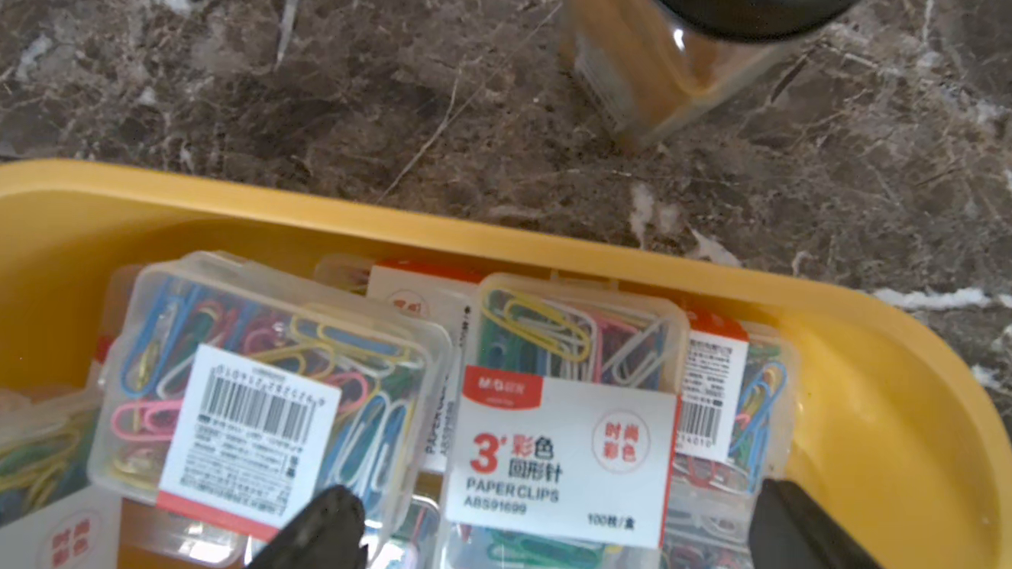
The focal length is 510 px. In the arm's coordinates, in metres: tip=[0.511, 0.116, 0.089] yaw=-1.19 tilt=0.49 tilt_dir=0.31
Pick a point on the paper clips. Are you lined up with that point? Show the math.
Paper clips: pixel (270, 397)
Spot straight below the gripper: (558, 459)
Gap right in the image ≈ -0.065 m
Gap up in the image ≈ 0.013 m
Image right, in the arm's axes = (cos(yaw), sin(yaw)) = (cos(-1.19), sin(-1.19)) = (0.372, -0.928)
Image up, in the arm's axes = (-sin(yaw), cos(yaw)) = (0.928, 0.372)
Move = gap right * image right + gap up * image up = -0.065 * (0.372, -0.928) + 0.013 * (0.928, 0.372) = (-0.012, 0.065) m
Goal = tip + move = (0.511, 0.116) + (-0.012, 0.065) = (0.499, 0.181) m
Length of the move = sqrt((-0.012)^2 + 0.065^2) = 0.066 m
Lined up (within 0.02 m)? 0.066 >= 0.02, so no
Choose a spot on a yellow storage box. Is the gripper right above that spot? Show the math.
Yellow storage box: pixel (900, 414)
Spot straight below the gripper: (558, 459)
Gap right in the image ≈ 0.083 m
Gap up in the image ≈ 0.008 m
Image right, in the arm's axes = (cos(yaw), sin(yaw)) = (cos(-1.19), sin(-1.19)) = (0.372, -0.928)
Image up, in the arm's axes = (-sin(yaw), cos(yaw)) = (0.928, 0.372)
Move = gap right * image right + gap up * image up = 0.083 * (0.372, -0.928) + 0.008 * (0.928, 0.372) = (0.038, -0.074) m
Goal = tip + move = (0.511, 0.116) + (0.038, -0.074) = (0.549, 0.042) m
Length of the move = sqrt(0.038^2 + (-0.074)^2) = 0.083 m
Lined up (within 0.02 m)? 0.083 >= 0.02, so no
